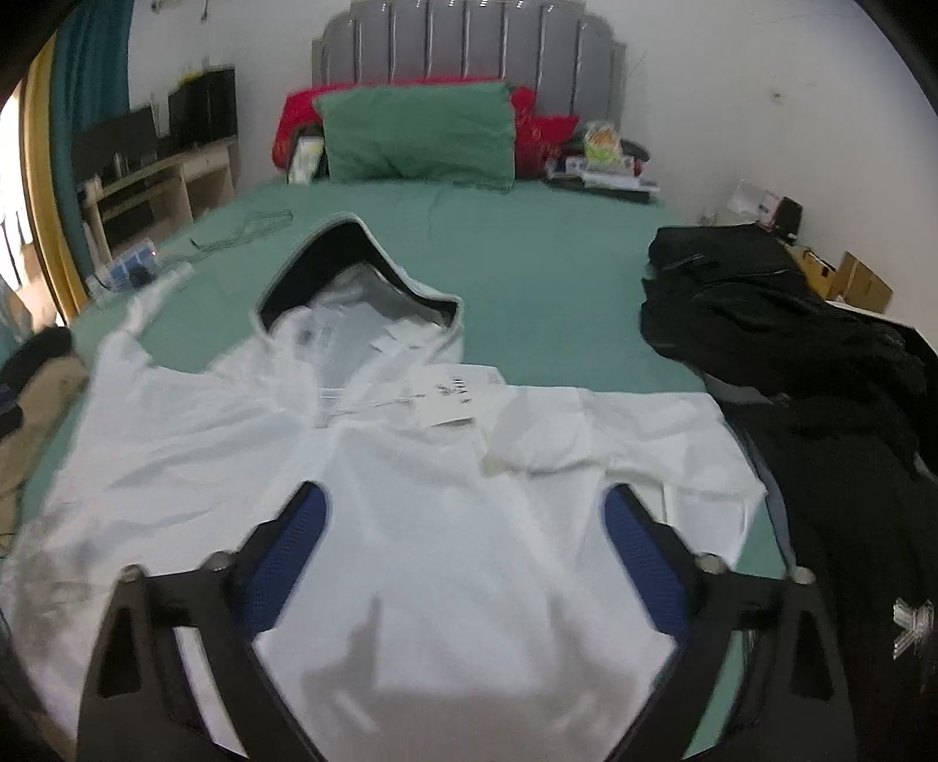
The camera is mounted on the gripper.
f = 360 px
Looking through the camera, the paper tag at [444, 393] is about 29.0 cm away.
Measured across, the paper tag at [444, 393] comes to 7.8 cm.
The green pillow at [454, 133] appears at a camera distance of 82.2 cm.
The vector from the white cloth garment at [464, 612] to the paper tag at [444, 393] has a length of 16.8 cm.
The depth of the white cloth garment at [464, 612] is 17.6 cm.
